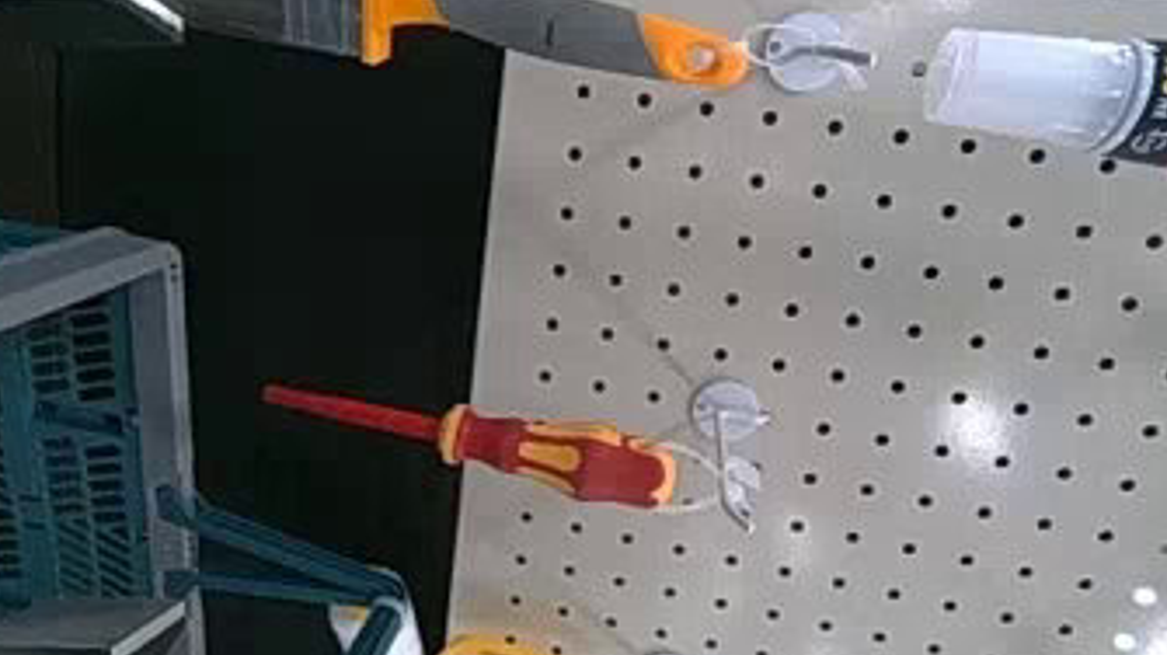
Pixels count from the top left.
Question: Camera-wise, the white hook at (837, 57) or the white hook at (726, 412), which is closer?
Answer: the white hook at (837, 57)

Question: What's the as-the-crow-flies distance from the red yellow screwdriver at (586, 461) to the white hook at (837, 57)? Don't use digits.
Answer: one hundred seventy-seven millimetres

